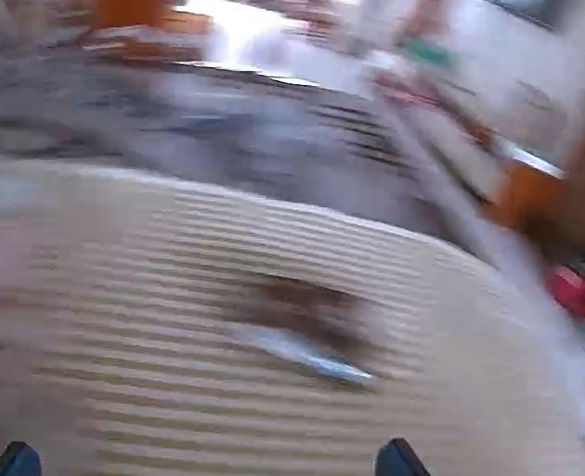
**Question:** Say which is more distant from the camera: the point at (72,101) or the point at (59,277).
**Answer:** The point at (72,101)

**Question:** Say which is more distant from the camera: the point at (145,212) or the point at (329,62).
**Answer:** The point at (329,62)

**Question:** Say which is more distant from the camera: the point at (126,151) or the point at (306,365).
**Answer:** The point at (126,151)

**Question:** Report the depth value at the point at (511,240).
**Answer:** Around 250.0 cm

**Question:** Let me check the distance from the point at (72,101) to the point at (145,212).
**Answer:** Around 19.4 cm

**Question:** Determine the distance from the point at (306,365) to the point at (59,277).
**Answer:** Around 13.4 cm

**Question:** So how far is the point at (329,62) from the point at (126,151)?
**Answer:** Around 407.2 cm

